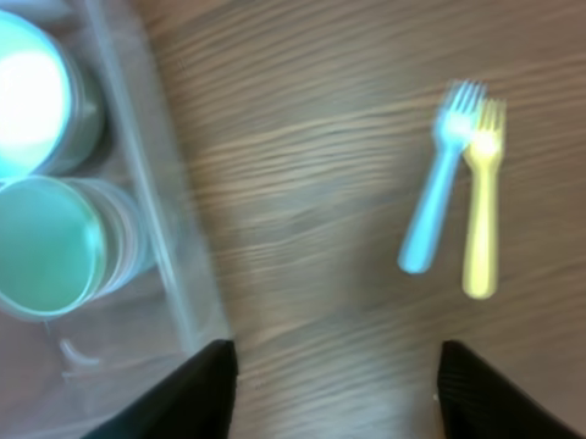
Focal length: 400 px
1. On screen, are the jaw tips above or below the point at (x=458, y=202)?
below
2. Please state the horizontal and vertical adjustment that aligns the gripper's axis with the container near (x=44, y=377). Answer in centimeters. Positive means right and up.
(-26.1, -21.0)
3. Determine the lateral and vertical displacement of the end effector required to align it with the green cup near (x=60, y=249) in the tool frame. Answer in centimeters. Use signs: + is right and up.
(-15.5, -3.9)
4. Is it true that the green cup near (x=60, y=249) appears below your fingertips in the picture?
no
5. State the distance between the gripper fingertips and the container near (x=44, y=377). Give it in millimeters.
385
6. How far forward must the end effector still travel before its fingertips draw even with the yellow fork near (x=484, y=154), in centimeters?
24.5
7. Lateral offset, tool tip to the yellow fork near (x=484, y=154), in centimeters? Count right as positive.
12.5
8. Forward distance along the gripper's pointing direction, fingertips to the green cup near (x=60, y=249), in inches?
4.9
